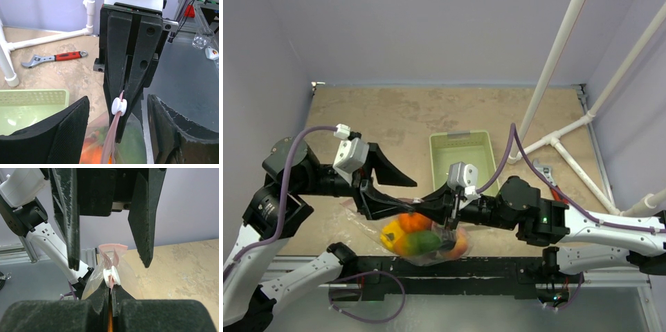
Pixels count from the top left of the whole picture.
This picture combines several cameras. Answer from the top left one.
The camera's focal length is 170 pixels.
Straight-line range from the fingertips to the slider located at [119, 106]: 15 millimetres.
